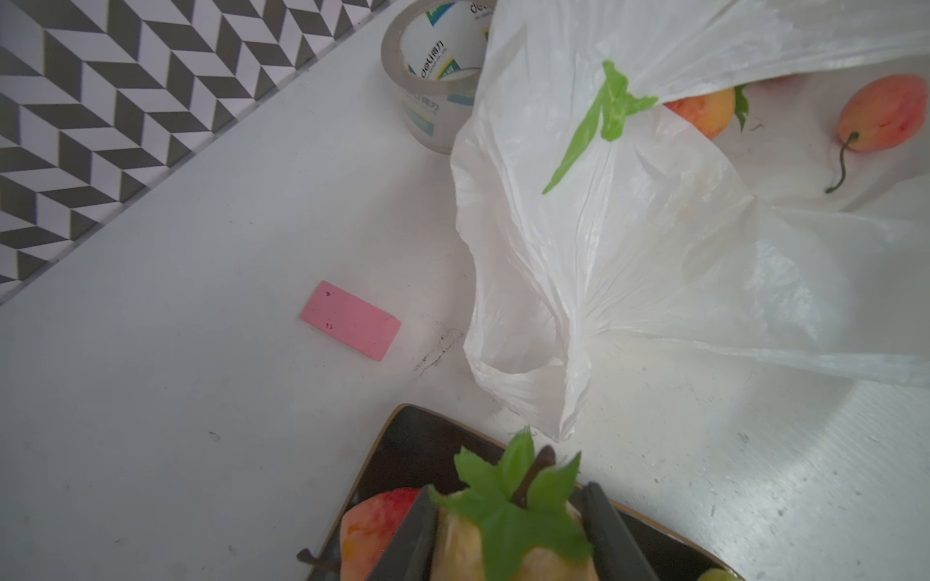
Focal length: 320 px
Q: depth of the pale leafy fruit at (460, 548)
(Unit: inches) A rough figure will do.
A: 3 inches
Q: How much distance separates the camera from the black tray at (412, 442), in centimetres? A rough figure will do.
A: 18 centimetres
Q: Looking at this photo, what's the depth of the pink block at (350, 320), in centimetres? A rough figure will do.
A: 21 centimetres
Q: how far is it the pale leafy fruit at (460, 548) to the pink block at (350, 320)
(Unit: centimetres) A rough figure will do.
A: 17 centimetres
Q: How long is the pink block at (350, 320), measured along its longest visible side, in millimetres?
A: 67 millimetres
